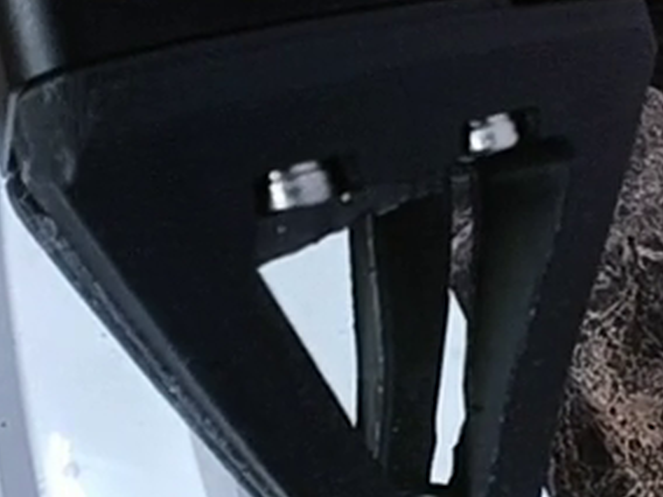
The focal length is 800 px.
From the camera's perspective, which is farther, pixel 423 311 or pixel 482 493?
pixel 423 311

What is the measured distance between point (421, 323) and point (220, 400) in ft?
0.169

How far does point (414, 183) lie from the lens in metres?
0.074

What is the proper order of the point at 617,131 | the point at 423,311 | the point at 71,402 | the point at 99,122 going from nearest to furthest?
the point at 99,122, the point at 617,131, the point at 423,311, the point at 71,402

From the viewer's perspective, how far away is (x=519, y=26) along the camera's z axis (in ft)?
0.241

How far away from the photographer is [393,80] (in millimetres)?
69

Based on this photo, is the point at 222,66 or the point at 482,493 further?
the point at 482,493

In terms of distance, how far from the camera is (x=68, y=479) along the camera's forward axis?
24.2cm

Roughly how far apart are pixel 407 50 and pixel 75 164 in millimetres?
30

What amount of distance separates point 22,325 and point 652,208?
8.78 inches

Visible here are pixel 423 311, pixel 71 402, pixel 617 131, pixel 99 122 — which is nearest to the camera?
pixel 99 122

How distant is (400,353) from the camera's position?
117 mm

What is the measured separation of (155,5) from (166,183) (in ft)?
0.046

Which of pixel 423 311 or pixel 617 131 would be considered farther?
pixel 423 311

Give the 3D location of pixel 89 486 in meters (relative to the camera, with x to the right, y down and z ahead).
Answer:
(-0.078, 0.075, 0.239)

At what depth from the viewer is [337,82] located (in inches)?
2.60

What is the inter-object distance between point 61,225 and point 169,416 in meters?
0.192

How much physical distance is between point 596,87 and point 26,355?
0.238 meters

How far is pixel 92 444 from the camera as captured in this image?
0.247 meters

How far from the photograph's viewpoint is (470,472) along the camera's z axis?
0.092 meters

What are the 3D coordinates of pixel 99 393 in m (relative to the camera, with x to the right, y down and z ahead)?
(-0.077, 0.047, 0.255)

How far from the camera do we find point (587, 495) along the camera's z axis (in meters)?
0.210

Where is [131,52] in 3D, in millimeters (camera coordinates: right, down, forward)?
(-15, -15, 59)
